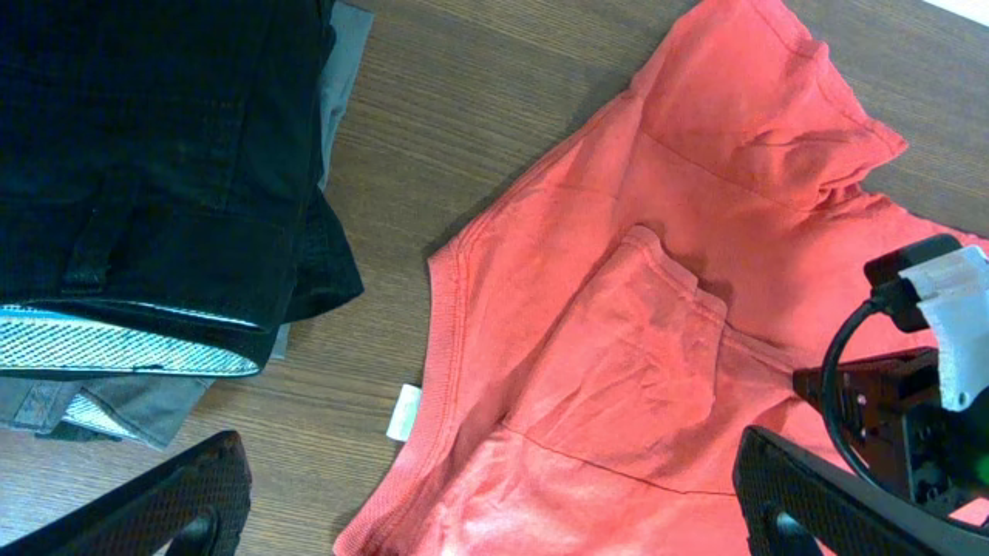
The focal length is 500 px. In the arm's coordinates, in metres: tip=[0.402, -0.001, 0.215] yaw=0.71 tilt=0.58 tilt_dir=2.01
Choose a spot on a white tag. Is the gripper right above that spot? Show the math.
White tag: pixel (404, 416)
Where the gripper would land: (431, 367)
Gap right in the picture: about -0.016 m
Gap up in the picture: about -0.031 m
Picture right, in the arm's axes = (cos(yaw), sin(yaw)) = (cos(0.71), sin(0.71)) = (0.758, 0.652)
Picture up, in the arm's axes = (-sin(yaw), cos(yaw)) = (-0.652, 0.758)
Move = gap right * picture right + gap up * picture up = -0.016 * (0.758, 0.652) + (-0.031) * (-0.652, 0.758) = (0.008, -0.034) m
Goal = tip + move = (0.402, -0.001) + (0.008, -0.034) = (0.410, -0.035) m
Distance to move = sqrt(0.008^2 + (-0.034)^2) = 0.035 m
Lined up (within 0.02 m)? 0.035 >= 0.02, so no
